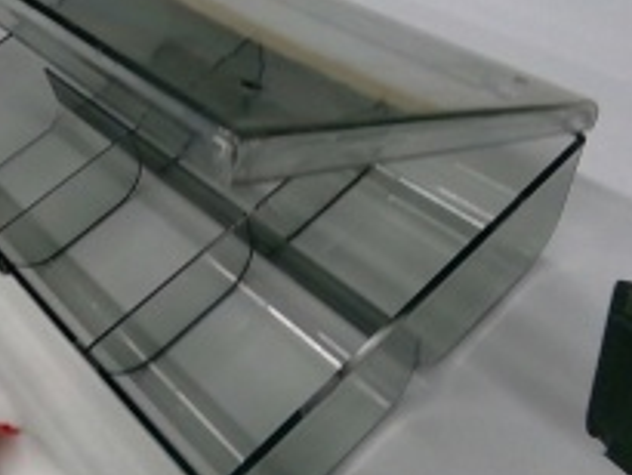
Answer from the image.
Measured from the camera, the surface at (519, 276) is 20 centimetres away.
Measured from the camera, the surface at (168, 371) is 19 centimetres away.
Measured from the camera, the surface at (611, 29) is 26 centimetres away.
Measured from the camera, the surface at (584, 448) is 17 centimetres away.
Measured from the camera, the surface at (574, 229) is 21 centimetres away.
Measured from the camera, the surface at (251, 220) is 22 centimetres away.
